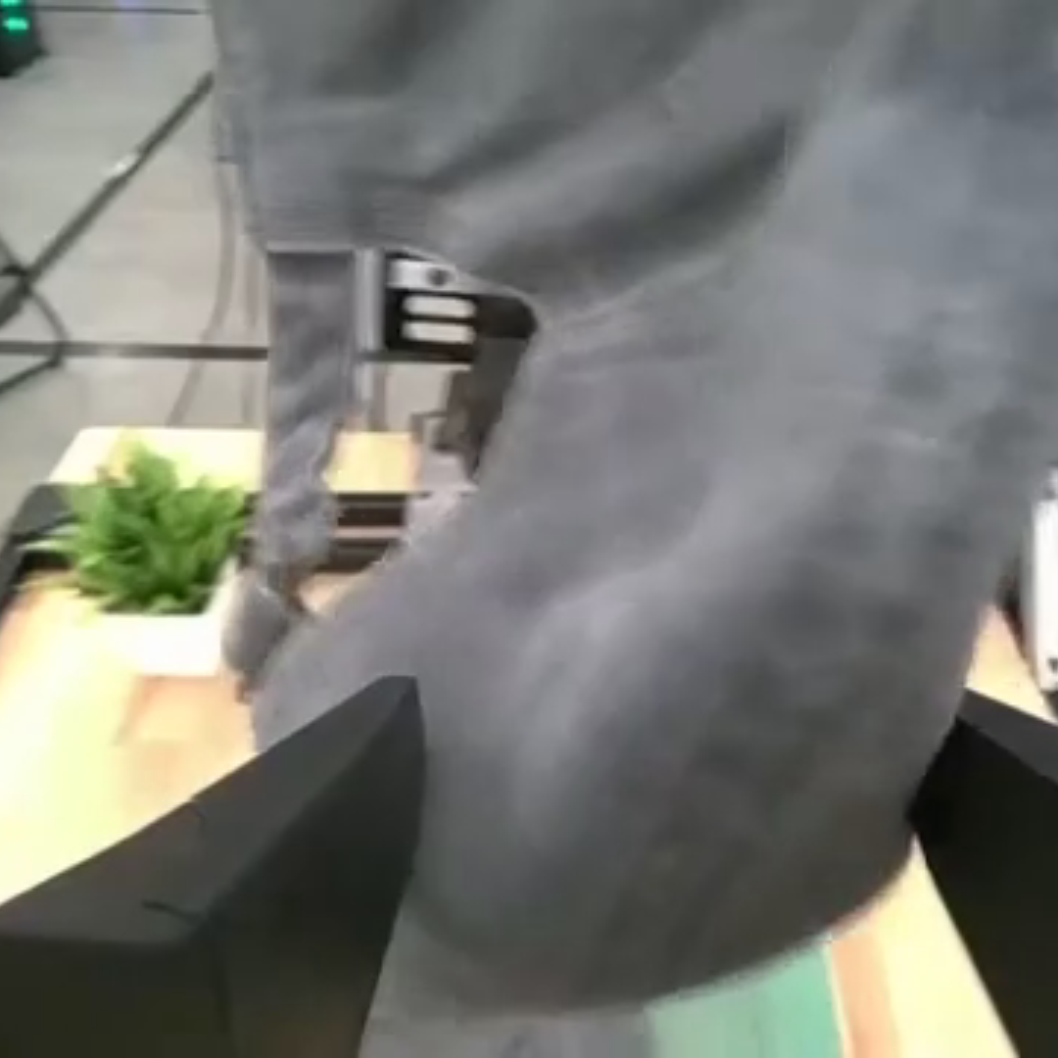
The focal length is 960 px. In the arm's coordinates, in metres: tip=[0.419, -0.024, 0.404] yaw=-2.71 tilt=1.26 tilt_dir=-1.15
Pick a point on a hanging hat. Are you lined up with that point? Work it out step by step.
Hanging hat: pixel (727, 468)
Going straight down, the gripper lands at: (645, 705)
Error right in the image ≈ 0.004 m
Error up in the image ≈ 0.000 m
Image right, in the arm's axes = (cos(yaw), sin(yaw)) = (cos(-2.71), sin(-2.71)) = (-0.908, -0.418)
Image up, in the arm's axes = (-sin(yaw), cos(yaw)) = (0.418, -0.908)
Move = error right × image right + error up × image up = 0.004 × (-0.908, -0.418) + 0.000 × (0.418, -0.908) = (-0.004, -0.002) m
New position = tip + move = (0.419, -0.024) + (-0.004, -0.002) = (0.415, -0.026) m
Length of the move = √((-0.004)² + (-0.002)²) = 0.004 m
Lined up (within 0.02 m)? 0.004 < 0.02, so yes
